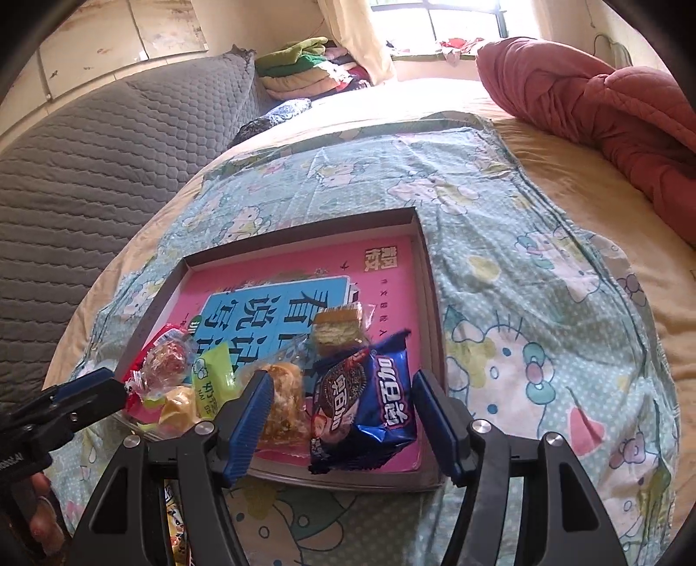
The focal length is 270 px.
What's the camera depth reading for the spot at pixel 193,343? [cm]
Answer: 21.9
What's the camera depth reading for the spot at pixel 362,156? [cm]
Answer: 42.5
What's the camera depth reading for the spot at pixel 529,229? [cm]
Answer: 22.0
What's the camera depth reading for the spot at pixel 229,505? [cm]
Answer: 12.8
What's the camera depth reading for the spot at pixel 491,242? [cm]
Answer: 22.1
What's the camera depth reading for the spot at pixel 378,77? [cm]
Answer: 157.0
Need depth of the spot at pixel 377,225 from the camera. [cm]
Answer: 25.2
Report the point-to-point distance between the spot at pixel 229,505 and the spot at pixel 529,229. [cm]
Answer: 35.1
